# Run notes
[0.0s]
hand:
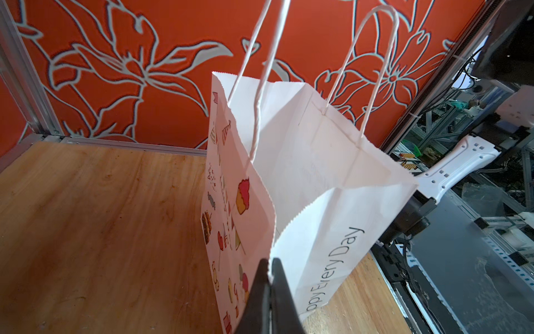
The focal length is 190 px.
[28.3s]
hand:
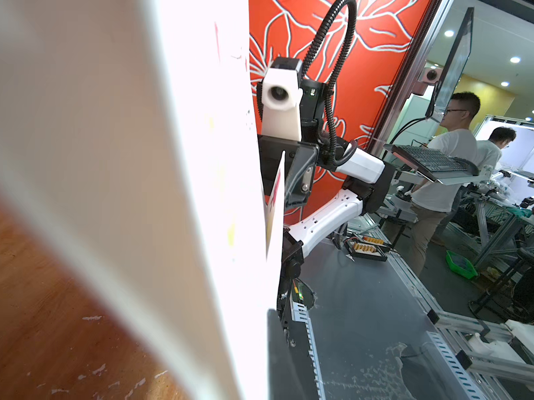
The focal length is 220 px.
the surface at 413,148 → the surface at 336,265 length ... 0.413 metres.
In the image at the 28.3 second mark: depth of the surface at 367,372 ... 0.462 metres.
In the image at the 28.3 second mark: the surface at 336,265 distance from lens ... 0.736 metres.
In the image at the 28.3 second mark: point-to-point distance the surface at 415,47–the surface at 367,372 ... 0.760 metres.
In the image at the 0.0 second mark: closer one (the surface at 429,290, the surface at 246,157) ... The surface at 246,157.
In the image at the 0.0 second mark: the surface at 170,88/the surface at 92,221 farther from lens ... The surface at 170,88.
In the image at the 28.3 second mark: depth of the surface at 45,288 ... 0.411 metres.
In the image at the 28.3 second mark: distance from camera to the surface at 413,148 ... 0.690 metres.
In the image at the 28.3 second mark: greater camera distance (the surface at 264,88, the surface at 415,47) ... The surface at 415,47.
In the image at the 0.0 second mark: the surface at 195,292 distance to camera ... 0.283 metres.
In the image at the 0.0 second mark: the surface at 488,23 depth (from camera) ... 0.478 metres.
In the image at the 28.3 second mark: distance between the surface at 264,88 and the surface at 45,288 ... 0.516 metres.
